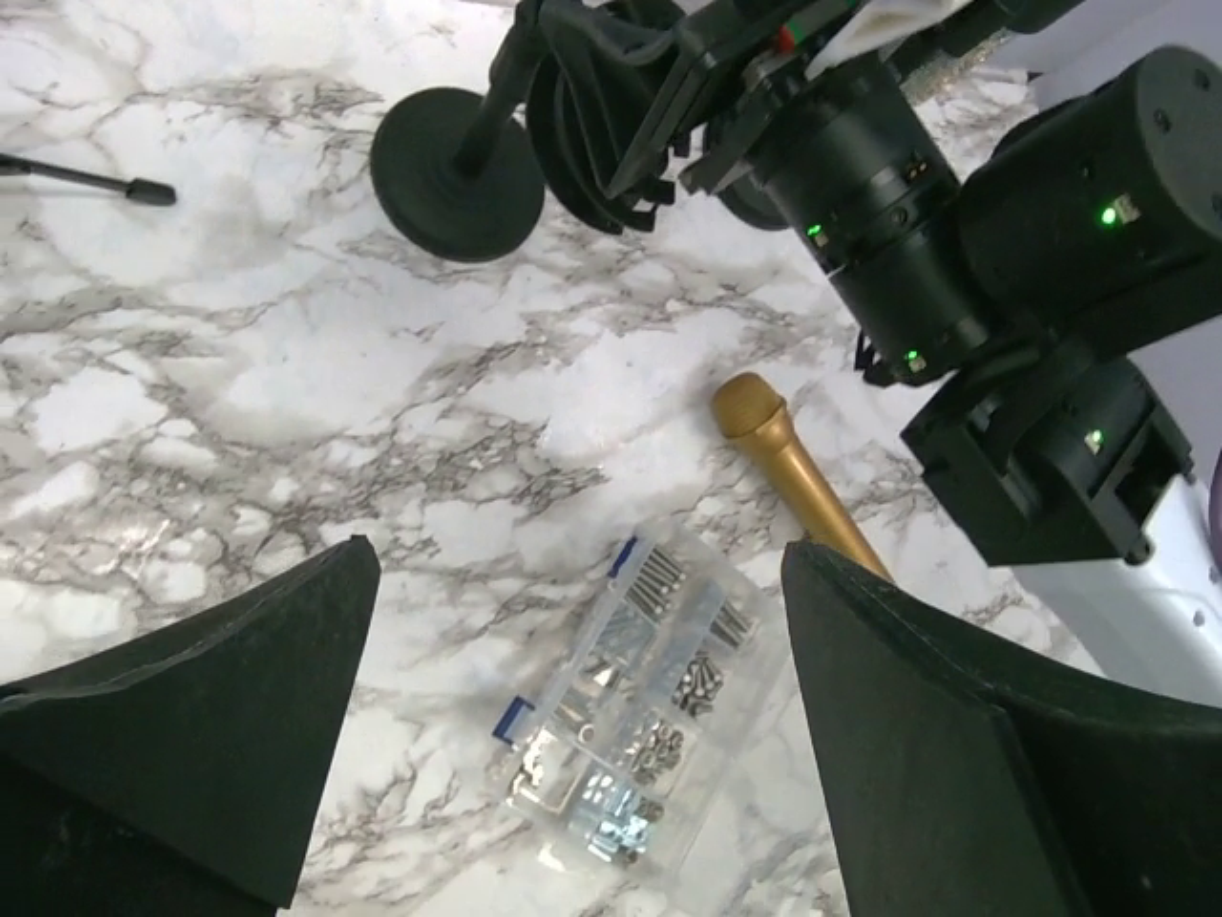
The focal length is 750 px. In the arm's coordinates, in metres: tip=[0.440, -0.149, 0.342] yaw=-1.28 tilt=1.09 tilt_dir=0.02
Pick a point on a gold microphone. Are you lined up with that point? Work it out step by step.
Gold microphone: at (749, 409)
Where the gripper would land if it went straight down: (352, 574)
Error right in the picture ≈ 0.249 m
Error up in the picture ≈ 0.112 m
Picture right, in the arm's axes = (cos(yaw), sin(yaw)) = (cos(-1.28), sin(-1.28)) = (0.287, -0.958)
Picture up, in the arm's axes = (-sin(yaw), cos(yaw)) = (0.958, 0.287)
Move = error right × picture right + error up × picture up = 0.249 × (0.287, -0.958) + 0.112 × (0.958, 0.287) = (0.179, -0.206) m
New position = tip + move = (0.440, -0.149) + (0.179, -0.206) = (0.619, -0.355) m
Distance to move = √(0.179² + (-0.206)²) = 0.273 m
Lined up (within 0.02 m)? 0.273 ≥ 0.02, so no
